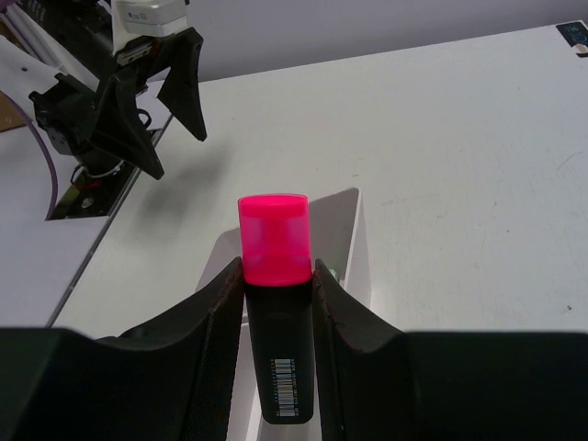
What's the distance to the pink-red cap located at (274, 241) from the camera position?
Roughly 131 millimetres
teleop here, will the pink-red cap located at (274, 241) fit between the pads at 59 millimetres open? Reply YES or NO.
YES
